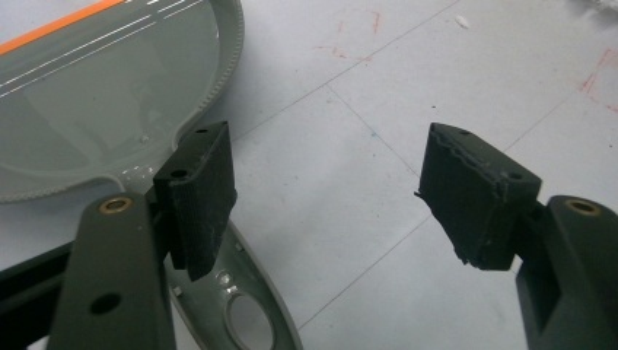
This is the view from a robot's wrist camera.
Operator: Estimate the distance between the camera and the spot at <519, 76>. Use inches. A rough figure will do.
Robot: Roughly 7 inches
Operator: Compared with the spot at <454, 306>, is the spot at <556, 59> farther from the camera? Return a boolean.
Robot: True
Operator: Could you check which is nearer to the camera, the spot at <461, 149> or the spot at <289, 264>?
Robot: The spot at <461, 149>
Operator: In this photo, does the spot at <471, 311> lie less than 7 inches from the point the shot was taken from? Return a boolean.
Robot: True
